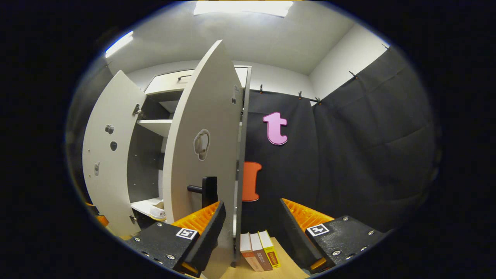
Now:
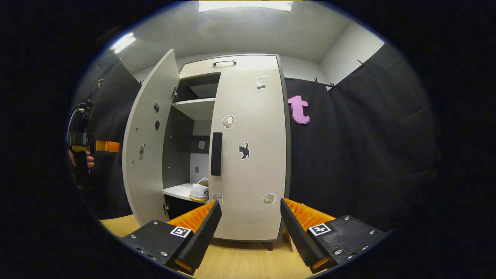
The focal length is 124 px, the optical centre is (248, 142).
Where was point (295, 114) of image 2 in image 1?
[271, 134]
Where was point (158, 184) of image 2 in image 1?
[125, 198]
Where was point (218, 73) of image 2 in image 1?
[181, 90]
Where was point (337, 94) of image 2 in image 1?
[321, 111]
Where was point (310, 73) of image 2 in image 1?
[296, 86]
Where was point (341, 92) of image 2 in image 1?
[326, 108]
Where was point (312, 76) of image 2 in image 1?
[297, 90]
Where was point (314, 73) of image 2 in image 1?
[300, 86]
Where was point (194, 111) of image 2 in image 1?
[160, 129]
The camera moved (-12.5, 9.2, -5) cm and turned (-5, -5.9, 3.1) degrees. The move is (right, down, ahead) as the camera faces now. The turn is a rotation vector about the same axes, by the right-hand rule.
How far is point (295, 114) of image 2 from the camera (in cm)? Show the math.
Match in image 1: (271, 134)
Lens distortion: too large to triangulate
Depth ≈ 91.7 cm
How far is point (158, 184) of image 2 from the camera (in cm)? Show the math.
Match in image 1: (125, 198)
Lens distortion: too large to triangulate
Depth ≈ 38.6 cm
